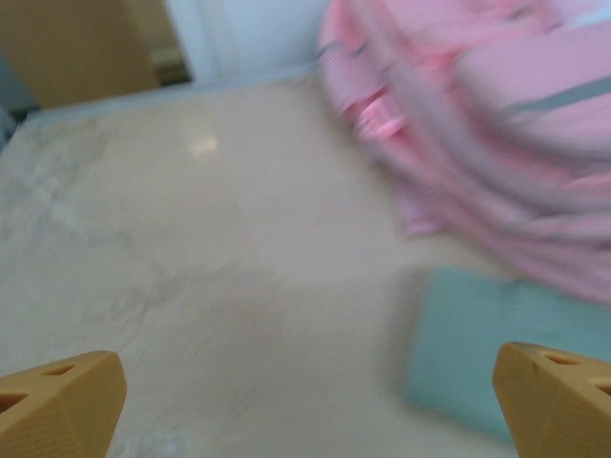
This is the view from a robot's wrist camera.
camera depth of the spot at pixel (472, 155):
0.230 metres
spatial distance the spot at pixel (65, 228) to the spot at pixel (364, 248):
0.245 metres
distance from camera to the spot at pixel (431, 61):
0.287 metres
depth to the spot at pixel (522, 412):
0.083 metres
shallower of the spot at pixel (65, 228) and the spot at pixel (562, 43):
the spot at pixel (562, 43)
